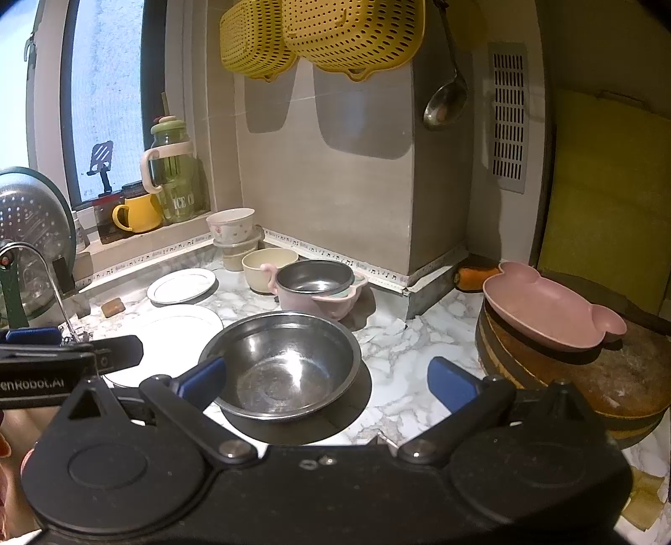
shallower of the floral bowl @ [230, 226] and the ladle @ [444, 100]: ladle
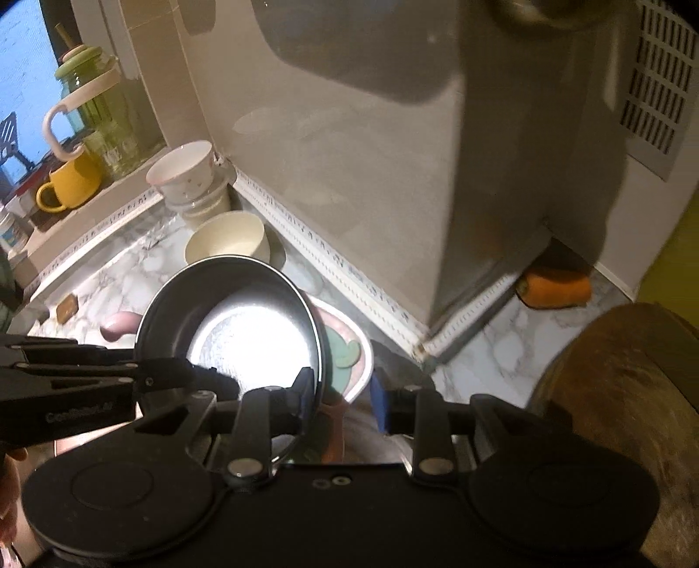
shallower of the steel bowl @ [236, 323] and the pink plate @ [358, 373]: pink plate
